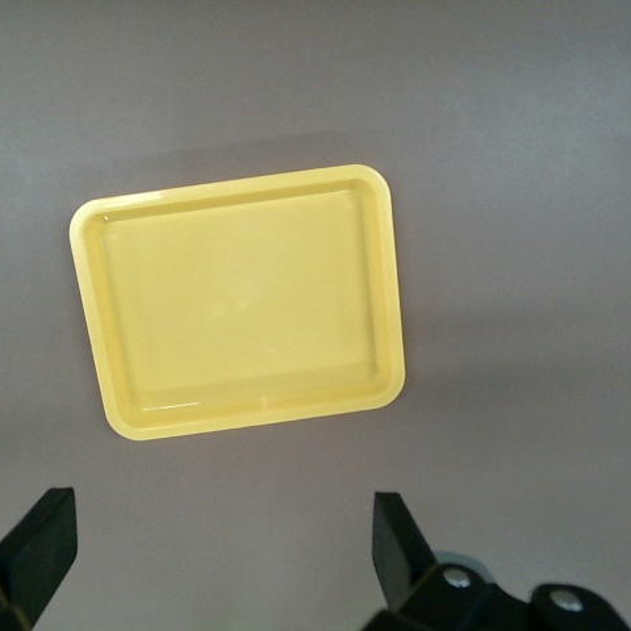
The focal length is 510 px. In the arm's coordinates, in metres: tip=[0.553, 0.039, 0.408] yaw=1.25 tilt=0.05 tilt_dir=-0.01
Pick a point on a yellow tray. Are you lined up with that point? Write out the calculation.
Yellow tray: at (241, 303)
Where the gripper would land: (245, 313)
Gap right in the image ≈ -0.005 m
Gap up in the image ≈ 0.011 m
Image right, in the arm's axes = (cos(yaw), sin(yaw)) = (cos(1.25), sin(1.25)) = (0.315, 0.949)
Image up, in the arm's axes = (-sin(yaw), cos(yaw)) = (-0.949, 0.315)
Move = gap right × image right + gap up × image up = -0.005 × (0.315, 0.949) + 0.011 × (-0.949, 0.315) = (-0.012, -0.001) m
Goal = tip + move = (0.553, 0.039) + (-0.012, -0.001) = (0.541, 0.038) m
Length of the move = √((-0.012)² + (-0.001)²) = 0.012 m
Lined up (within 0.02 m)? 0.012 < 0.02, so yes
